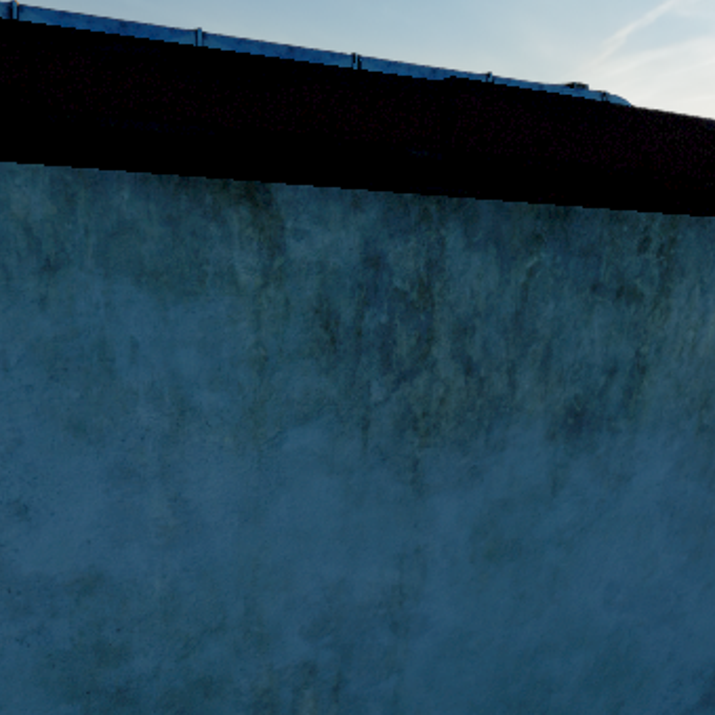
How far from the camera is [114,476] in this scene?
1765 mm

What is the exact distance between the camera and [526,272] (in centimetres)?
196

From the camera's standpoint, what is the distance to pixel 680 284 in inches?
84.1

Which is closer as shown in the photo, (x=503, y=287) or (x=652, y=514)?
(x=503, y=287)

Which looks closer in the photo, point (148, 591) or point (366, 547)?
point (148, 591)

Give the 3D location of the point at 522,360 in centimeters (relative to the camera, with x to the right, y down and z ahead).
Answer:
(51, 1, 203)

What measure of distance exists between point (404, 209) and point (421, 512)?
3.00 feet

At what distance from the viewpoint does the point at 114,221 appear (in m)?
1.62

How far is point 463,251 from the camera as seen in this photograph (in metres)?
1.89

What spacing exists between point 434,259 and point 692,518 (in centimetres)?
148

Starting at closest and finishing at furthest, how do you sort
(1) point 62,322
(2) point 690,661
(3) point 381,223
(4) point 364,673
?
(1) point 62,322
(3) point 381,223
(4) point 364,673
(2) point 690,661

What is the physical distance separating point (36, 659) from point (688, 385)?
2.18m

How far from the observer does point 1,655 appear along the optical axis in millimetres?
1797

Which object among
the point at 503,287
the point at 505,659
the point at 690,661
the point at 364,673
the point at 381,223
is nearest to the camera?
the point at 381,223

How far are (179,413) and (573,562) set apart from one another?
147cm

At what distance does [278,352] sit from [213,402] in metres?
0.22

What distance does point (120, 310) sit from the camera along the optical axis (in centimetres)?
167

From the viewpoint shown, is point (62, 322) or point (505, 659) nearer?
point (62, 322)

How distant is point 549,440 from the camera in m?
2.14

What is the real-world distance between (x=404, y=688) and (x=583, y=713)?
852mm

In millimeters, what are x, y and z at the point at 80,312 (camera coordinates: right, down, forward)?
(-648, -101, 1644)

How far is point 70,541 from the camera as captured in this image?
177 centimetres

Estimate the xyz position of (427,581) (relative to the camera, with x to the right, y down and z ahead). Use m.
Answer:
(0.23, 0.74, 2.15)
